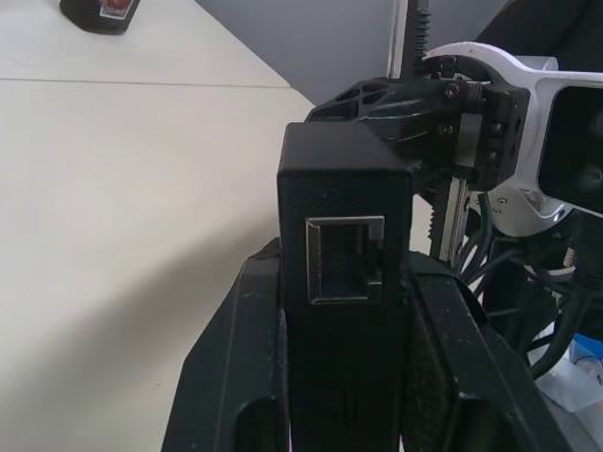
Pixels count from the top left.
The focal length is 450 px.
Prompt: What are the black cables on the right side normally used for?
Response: They are normally used to carry power or data signals.

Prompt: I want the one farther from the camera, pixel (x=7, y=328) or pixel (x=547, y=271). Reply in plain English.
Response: Pixel (x=547, y=271).

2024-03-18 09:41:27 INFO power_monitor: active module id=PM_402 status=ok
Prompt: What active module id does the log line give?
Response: The active module id in the log line is PM_402.

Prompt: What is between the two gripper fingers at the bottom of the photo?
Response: A black box with a square, metal-framed window is between the gripper fingers.

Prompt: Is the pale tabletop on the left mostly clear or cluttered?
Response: Mostly clear

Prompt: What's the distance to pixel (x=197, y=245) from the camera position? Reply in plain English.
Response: It's about 282 millimetres away.

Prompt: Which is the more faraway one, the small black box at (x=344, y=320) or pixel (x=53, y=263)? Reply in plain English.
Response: Pixel (x=53, y=263) sits farther back.

